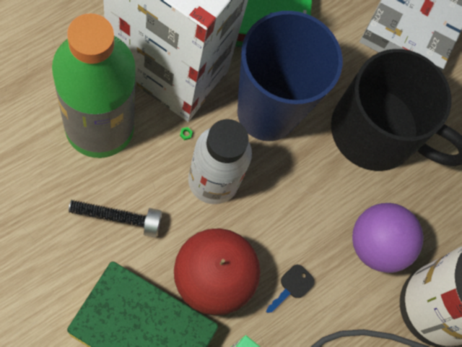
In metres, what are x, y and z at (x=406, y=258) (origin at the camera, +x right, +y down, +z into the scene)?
(0.138, 0.067, 0.612)

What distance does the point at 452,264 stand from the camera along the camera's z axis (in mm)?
548

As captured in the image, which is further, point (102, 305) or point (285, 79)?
point (285, 79)

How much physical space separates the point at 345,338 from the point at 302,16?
0.853 feet

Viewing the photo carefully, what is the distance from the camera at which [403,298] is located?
639 millimetres

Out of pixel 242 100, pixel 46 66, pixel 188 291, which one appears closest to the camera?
pixel 188 291

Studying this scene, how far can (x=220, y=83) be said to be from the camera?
68.8 centimetres

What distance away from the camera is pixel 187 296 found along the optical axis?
23.02 inches

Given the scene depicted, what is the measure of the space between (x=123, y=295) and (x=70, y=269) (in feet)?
0.186

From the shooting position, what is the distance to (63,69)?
0.535 metres

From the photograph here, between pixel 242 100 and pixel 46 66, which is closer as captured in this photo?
pixel 242 100

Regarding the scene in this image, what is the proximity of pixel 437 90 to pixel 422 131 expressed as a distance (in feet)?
0.148

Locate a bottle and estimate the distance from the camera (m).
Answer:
(95,87), 0.534 m

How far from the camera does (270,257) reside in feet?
2.118

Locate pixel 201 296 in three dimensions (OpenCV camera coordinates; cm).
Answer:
(-2.2, 9.1, 57.7)

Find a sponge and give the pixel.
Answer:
(137, 315)

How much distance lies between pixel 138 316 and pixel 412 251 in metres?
0.219

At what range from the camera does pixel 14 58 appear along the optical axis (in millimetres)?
671

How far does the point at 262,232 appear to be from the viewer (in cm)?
65.1
